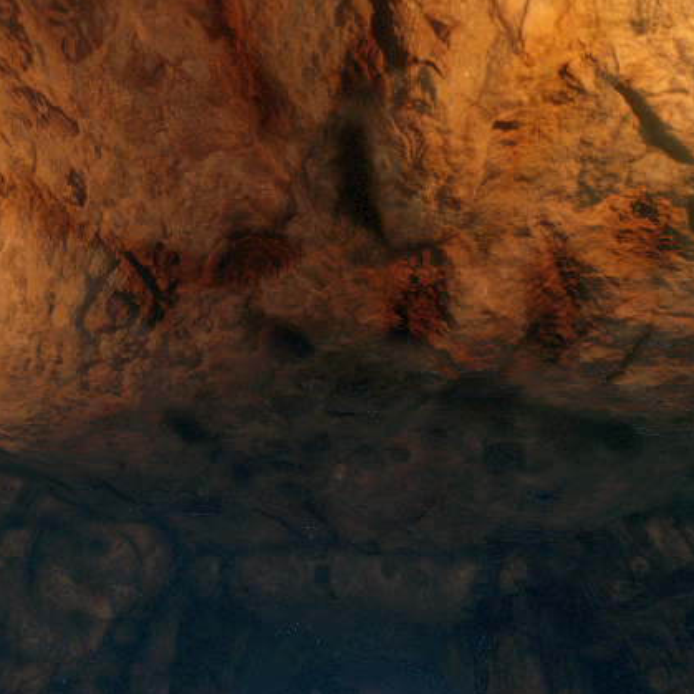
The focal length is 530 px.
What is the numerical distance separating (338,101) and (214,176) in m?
1.13

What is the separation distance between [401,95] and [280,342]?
8.28 feet

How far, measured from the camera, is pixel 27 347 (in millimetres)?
5304

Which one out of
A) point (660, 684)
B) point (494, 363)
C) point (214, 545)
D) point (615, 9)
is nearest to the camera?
point (615, 9)

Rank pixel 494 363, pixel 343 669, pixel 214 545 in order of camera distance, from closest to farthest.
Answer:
1. pixel 494 363
2. pixel 214 545
3. pixel 343 669

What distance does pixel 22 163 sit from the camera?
14.7 ft

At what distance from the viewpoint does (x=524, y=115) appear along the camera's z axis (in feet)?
12.0

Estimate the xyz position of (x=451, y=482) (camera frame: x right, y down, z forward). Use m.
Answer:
(1.37, 1.87, 7.36)

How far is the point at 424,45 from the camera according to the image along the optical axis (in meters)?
3.37

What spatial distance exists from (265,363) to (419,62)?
10.0 feet

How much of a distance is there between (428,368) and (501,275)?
1064mm

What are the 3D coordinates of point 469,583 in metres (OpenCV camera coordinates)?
(1.92, 3.84, 8.64)

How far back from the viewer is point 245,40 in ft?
12.1

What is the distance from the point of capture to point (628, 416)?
224 inches

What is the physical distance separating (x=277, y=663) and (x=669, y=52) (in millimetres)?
12459

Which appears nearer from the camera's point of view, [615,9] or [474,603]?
[615,9]

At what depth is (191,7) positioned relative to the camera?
11.7ft

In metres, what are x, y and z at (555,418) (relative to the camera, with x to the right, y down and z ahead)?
(2.21, 0.80, 6.08)

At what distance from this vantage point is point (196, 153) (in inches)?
162

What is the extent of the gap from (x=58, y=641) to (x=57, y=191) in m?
7.30

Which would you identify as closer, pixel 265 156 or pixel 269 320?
pixel 265 156

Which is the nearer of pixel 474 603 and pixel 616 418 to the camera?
pixel 616 418

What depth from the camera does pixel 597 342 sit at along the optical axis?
197 inches
